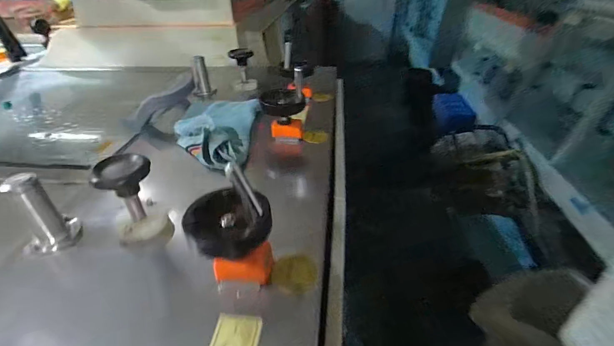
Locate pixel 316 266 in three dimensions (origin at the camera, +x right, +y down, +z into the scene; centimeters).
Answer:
(1.3, 12.1, 41.7)

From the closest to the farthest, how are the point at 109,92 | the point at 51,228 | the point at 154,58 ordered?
the point at 51,228 → the point at 109,92 → the point at 154,58

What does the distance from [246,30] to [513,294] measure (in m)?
1.333

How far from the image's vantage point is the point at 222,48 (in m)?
1.181

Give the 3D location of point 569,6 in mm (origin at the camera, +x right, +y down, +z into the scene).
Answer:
(1095, -695, 1335)

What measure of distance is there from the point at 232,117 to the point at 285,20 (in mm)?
1464

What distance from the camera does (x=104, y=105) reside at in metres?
1.020

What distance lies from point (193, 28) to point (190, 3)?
3.24 inches

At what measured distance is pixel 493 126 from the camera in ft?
6.566

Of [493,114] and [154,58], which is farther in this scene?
[493,114]

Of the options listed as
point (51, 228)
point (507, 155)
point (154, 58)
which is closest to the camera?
point (51, 228)

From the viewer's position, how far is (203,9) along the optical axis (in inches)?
44.30

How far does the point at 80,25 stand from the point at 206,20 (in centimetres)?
49.2

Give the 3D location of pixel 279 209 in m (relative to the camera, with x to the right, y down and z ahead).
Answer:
(-0.063, 0.083, 0.741)

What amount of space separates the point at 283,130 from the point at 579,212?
4.472 feet

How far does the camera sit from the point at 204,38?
46.30 inches

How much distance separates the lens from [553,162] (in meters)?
1.501

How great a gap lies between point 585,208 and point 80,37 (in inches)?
81.89

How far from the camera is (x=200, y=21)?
114.9cm

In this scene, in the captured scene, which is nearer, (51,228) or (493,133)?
(51,228)

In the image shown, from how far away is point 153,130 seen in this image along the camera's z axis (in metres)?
0.811

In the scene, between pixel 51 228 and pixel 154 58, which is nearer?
pixel 51 228

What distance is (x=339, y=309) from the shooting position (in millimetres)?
401
